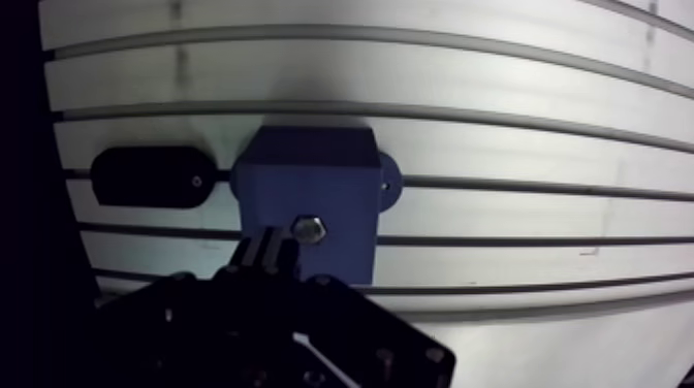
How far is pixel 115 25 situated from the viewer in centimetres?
22.0

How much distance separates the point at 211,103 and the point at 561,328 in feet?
1.229

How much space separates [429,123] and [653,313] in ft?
1.170

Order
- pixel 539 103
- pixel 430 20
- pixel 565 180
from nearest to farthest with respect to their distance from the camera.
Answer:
pixel 430 20, pixel 539 103, pixel 565 180

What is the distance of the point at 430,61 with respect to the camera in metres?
0.238

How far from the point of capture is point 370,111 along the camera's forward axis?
0.258m

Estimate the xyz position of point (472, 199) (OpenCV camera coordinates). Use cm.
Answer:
(9.6, -0.4, 28.3)

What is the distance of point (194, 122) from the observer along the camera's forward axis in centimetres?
25.5

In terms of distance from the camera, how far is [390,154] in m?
0.267

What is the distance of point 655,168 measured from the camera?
26.8 centimetres

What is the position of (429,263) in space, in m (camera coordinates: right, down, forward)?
(0.069, 0.047, 0.309)

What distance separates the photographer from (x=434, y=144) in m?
0.264

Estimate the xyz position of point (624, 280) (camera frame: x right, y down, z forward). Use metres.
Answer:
(0.290, 0.078, 0.327)

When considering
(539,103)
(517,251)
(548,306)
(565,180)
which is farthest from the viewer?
(548,306)

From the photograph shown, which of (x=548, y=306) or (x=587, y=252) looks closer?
(x=587, y=252)

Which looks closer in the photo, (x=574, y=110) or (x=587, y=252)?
(x=574, y=110)

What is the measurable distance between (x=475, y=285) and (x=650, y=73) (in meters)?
0.235

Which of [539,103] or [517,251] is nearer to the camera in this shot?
[539,103]

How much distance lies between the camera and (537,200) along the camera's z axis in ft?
0.930

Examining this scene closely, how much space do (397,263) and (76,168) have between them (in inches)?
10.91

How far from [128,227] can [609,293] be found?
0.464 metres

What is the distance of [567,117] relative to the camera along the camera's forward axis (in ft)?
0.824

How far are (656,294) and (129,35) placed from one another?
0.562 m
